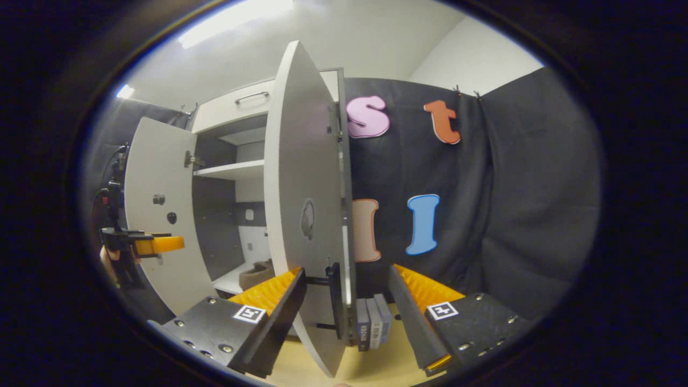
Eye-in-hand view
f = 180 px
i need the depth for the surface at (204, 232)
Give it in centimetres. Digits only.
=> 43.0
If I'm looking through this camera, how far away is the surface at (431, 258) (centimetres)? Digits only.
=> 66.6
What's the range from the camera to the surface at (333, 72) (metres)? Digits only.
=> 0.369
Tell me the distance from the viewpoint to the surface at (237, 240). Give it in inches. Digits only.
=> 25.0
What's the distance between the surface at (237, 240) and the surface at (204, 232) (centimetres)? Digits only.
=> 22.2
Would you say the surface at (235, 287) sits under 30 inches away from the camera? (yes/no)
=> yes
